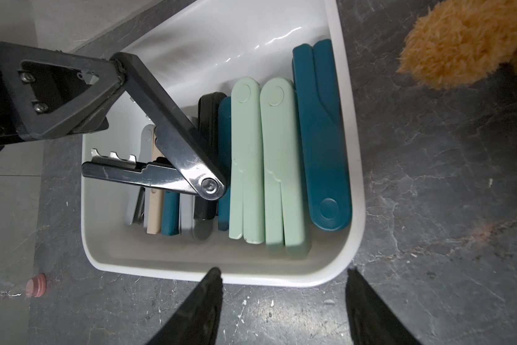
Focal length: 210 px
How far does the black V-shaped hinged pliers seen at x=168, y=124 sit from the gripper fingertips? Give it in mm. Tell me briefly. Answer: 151mm from the fingertips.
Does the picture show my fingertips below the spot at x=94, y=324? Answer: No.
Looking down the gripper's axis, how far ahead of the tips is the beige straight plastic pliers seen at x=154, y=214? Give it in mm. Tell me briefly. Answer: Approximately 140mm.
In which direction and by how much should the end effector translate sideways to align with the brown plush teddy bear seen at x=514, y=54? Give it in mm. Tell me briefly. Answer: Looks like 144mm right.
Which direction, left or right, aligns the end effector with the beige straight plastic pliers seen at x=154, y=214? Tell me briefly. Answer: Going by the photo, left.
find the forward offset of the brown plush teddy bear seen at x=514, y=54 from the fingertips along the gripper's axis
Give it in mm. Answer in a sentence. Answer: The brown plush teddy bear seen at x=514, y=54 is 84mm ahead.
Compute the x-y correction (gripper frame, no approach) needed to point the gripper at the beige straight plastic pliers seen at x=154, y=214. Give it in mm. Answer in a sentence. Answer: The sideways and vertical offset from the gripper's axis to the beige straight plastic pliers seen at x=154, y=214 is 165mm left and 86mm down.
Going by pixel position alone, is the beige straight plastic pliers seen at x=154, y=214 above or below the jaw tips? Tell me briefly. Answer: In the camera image, the beige straight plastic pliers seen at x=154, y=214 is above the jaw tips.
